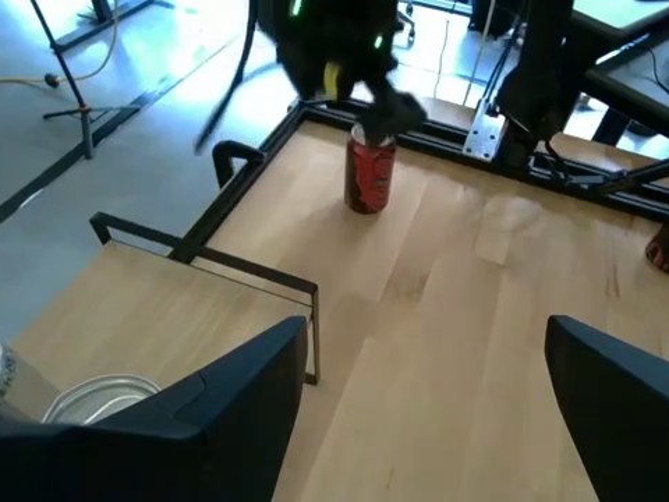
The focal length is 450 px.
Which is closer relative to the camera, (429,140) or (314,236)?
(314,236)

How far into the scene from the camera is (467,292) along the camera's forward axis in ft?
1.886

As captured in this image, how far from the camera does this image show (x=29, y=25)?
2665 millimetres

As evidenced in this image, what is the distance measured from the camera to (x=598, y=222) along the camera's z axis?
664 mm

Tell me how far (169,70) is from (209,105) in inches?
15.76

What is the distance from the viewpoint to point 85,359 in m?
0.348

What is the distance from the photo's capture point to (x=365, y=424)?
466 millimetres

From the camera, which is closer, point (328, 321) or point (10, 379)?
point (10, 379)

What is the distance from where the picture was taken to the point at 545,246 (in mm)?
629

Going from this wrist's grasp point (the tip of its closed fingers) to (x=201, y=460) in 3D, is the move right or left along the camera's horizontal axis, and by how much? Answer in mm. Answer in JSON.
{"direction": "left", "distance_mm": 39}

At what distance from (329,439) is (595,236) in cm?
49.3

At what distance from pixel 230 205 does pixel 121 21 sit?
273.5 centimetres

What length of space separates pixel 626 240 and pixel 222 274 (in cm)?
58.9

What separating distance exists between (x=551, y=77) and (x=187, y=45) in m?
2.558

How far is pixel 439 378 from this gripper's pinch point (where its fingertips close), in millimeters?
422

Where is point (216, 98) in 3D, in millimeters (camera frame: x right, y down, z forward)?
(-588, -770, 2350)

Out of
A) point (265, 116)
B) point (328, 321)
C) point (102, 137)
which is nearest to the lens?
point (328, 321)

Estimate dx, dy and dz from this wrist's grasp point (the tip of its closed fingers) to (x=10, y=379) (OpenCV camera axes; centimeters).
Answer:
(-15.9, 3.5, 9.7)

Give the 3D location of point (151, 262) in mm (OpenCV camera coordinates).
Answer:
(-158, 10, 409)

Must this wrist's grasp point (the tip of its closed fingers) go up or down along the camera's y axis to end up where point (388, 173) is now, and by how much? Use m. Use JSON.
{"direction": "up", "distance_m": 0.123}

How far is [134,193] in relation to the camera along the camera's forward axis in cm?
187.1

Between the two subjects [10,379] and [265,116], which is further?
[265,116]

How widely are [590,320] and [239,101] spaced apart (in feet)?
7.012

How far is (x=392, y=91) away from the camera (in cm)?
45.5

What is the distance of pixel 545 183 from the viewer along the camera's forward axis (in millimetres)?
706

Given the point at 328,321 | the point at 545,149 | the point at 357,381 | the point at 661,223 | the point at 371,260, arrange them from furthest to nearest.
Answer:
the point at 545,149, the point at 661,223, the point at 371,260, the point at 328,321, the point at 357,381

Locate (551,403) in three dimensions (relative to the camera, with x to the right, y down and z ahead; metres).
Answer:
(0.243, 0.171, 0.480)
